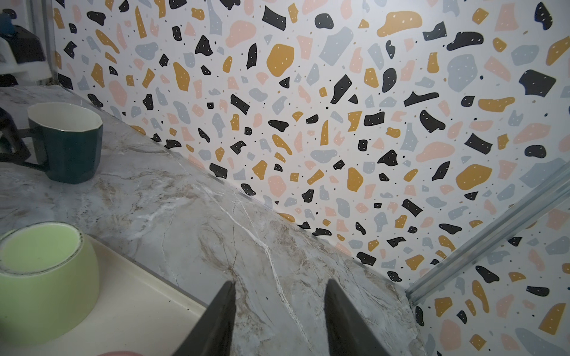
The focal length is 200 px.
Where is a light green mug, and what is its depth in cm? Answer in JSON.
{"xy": [48, 258], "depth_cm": 18.8}
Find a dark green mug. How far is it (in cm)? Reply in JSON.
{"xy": [64, 131], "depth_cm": 29.7}
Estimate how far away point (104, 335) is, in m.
0.24
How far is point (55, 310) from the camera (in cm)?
20.1
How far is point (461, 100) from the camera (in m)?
0.41
